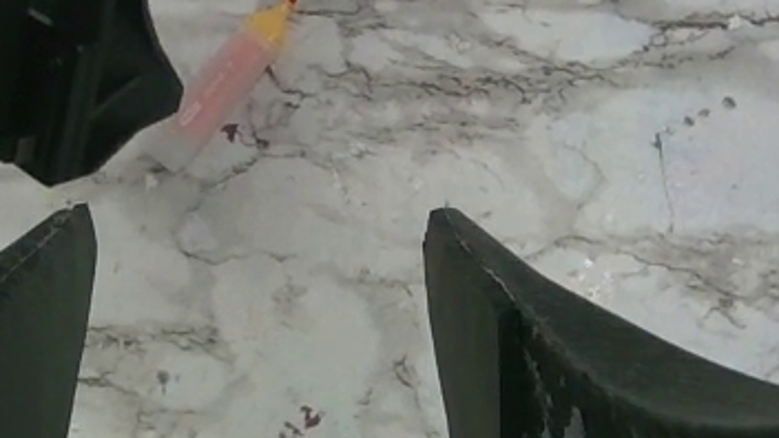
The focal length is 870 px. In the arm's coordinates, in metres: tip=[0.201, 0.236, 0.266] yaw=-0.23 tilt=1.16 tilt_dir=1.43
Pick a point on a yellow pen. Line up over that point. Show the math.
Yellow pen: pixel (242, 63)
Spot straight below the gripper: (396, 317)
Gap right in the image ~ -0.065 m
Gap up in the image ~ 0.118 m
Image right, in the arm's axes = (cos(yaw), sin(yaw)) = (cos(-0.23), sin(-0.23)) = (0.974, -0.228)
Image up, in the arm's axes = (-sin(yaw), cos(yaw)) = (0.228, 0.974)
Move = gap right * image right + gap up * image up = -0.065 * (0.974, -0.228) + 0.118 * (0.228, 0.974) = (-0.036, 0.130) m
Goal = tip + move = (0.201, 0.236) + (-0.036, 0.130) = (0.165, 0.366) m
Distance to move = sqrt((-0.036)**2 + 0.130**2) = 0.135 m
Lined up before the move (within 0.02 m)? 0.135 >= 0.02, so no
